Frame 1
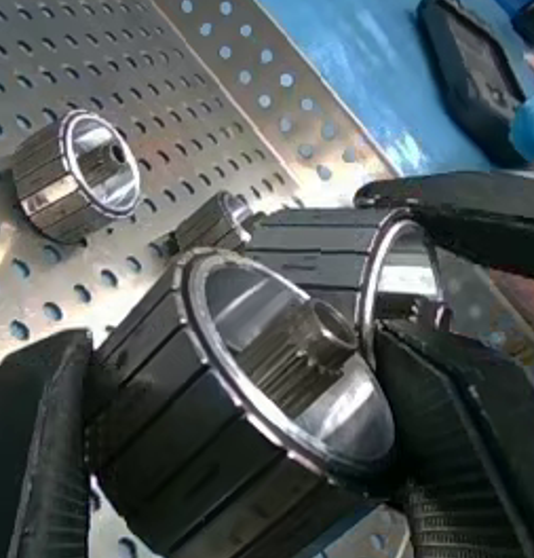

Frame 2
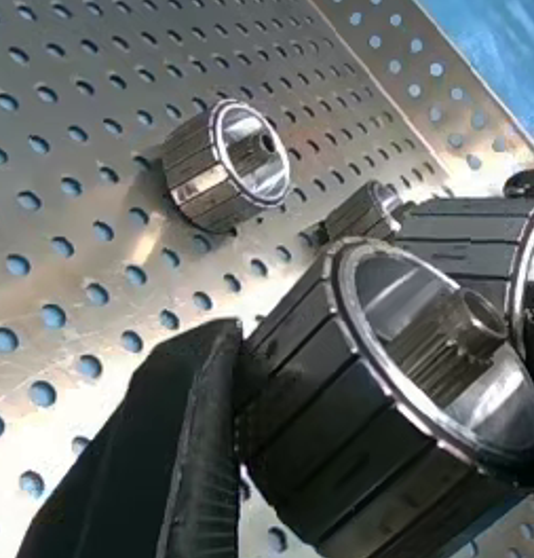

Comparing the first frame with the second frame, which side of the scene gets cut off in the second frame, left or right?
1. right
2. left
1
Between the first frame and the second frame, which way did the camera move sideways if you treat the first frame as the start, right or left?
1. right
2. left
2
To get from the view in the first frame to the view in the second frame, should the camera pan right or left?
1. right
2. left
2
